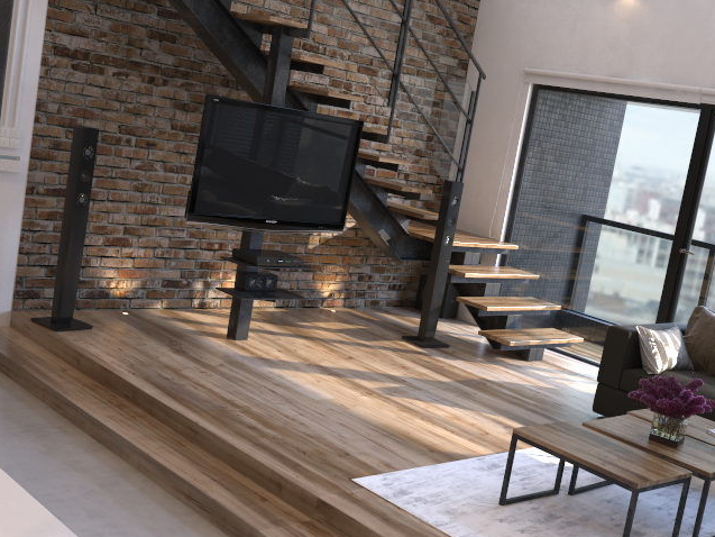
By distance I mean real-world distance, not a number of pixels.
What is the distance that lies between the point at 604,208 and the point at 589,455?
3.76 metres

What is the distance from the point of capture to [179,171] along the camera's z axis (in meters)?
6.85

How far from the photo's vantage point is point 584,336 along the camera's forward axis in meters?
7.58

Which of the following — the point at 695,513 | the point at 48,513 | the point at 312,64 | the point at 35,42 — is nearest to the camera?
the point at 48,513

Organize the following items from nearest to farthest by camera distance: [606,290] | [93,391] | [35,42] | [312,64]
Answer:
[93,391], [35,42], [312,64], [606,290]

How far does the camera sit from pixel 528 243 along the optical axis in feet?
26.3

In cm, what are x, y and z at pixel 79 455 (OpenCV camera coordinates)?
(-128, 86, 469)

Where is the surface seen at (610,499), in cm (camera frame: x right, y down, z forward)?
(118, 108, 458)

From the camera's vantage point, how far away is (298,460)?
177 inches

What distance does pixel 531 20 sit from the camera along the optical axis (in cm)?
795

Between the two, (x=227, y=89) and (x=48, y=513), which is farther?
(x=227, y=89)

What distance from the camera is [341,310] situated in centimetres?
799

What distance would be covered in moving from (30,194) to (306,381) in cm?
207

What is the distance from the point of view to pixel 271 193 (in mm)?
6214

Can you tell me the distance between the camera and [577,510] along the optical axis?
437 cm

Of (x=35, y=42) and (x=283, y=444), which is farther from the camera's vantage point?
(x=35, y=42)

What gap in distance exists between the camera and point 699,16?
6.83m

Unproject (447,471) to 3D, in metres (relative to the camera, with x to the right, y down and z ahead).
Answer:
(0.42, 0.94, 4.62)

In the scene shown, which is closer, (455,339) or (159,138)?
(159,138)

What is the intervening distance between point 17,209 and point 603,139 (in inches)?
165

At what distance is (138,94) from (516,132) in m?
3.09

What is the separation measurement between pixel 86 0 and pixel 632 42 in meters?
3.82

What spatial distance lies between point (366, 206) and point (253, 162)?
4.99ft
